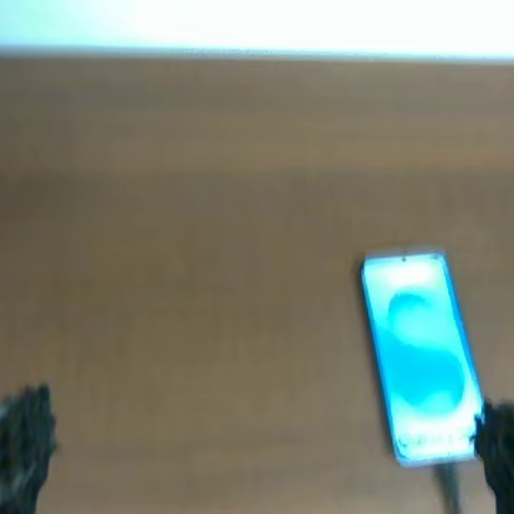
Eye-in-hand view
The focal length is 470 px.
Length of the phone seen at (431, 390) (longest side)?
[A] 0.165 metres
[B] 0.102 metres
A
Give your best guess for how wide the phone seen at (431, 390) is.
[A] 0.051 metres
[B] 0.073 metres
B
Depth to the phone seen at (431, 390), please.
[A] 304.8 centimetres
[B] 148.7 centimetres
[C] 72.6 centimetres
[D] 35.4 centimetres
D
